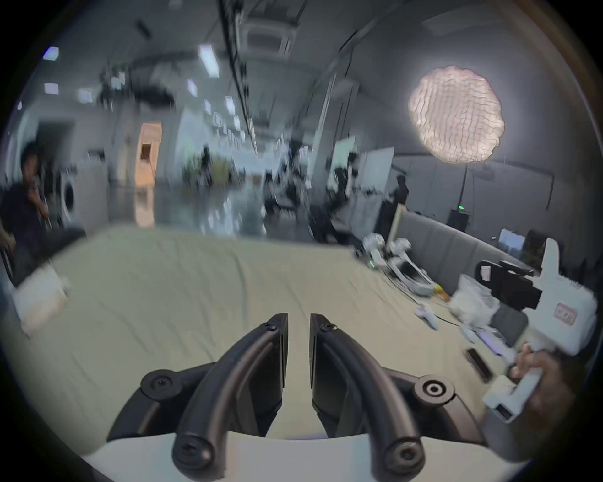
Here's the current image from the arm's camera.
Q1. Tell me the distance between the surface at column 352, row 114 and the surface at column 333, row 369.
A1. 7.14 metres

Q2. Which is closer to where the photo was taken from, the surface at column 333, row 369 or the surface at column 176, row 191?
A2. The surface at column 333, row 369

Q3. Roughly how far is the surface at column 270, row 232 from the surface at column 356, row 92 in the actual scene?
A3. 6.25 metres

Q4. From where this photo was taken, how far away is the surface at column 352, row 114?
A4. 5.18 metres

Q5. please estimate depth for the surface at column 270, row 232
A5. 2.79 metres

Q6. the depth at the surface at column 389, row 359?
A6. 0.37 metres

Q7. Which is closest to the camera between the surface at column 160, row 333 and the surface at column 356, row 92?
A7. The surface at column 160, row 333

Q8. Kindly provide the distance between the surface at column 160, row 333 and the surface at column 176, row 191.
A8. 5.55 metres

